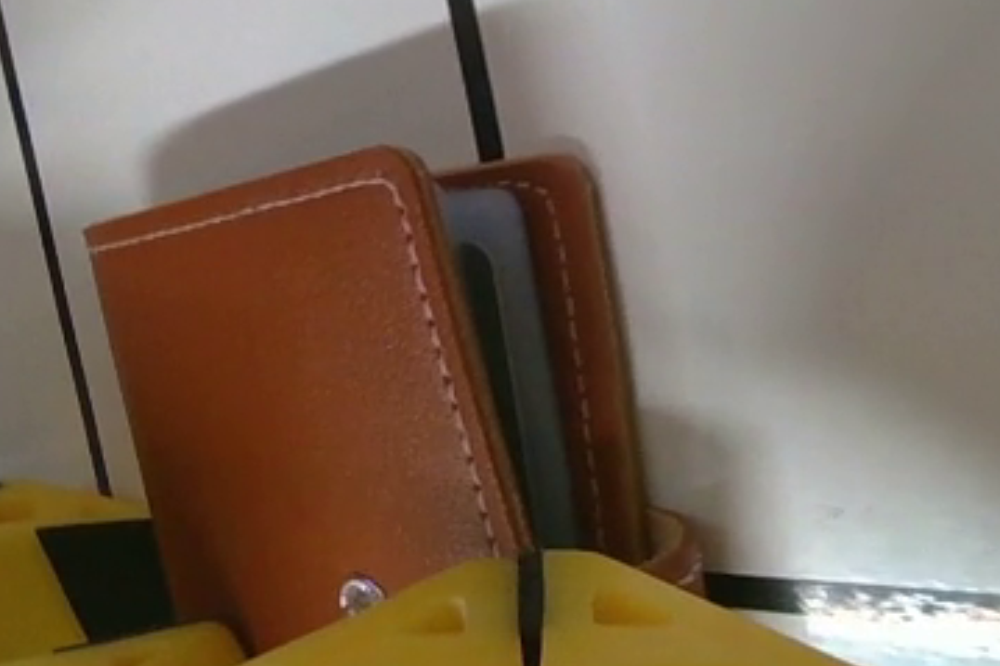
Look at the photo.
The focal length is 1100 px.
Robot, how far forward along the gripper's axis is the reddish-brown leather bifold wallet at [321, 444] from your fingertips?
a: 0.006 metres
b: 0.011 metres
c: 0.020 metres
d: 0.035 metres
Answer:
d
My fingers vs the reddish-brown leather bifold wallet at [321, 444]: how far apart, left to right?
a: left by 0.024 metres
b: right by 0.024 metres
Answer:
a
